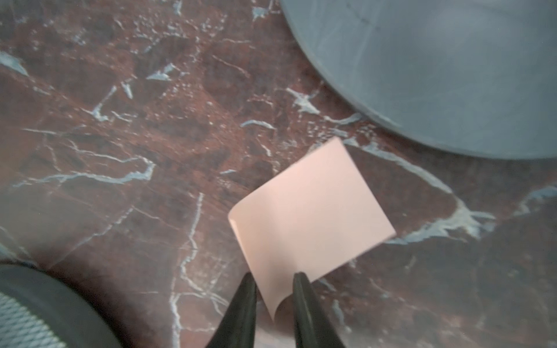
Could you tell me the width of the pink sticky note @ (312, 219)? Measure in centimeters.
6.9cm
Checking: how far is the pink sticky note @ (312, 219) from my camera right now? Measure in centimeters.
9.6cm
